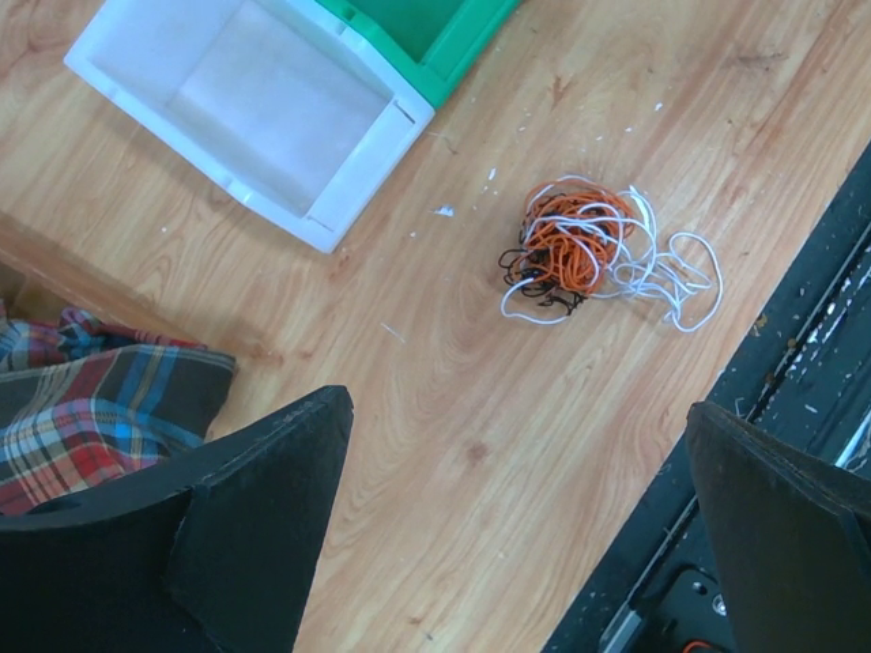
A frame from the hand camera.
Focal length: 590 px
> Depth of the plaid cloth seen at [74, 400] from the viewer?
0.301 m or so.
> Would moving the gripper 0.1 m in its pointing direction leave it still before the white bin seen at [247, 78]?
Yes
> gripper to the plaid cloth: go left or go right?
Left!
> Does the white bin lie left or right of the jaws?
Should be left.
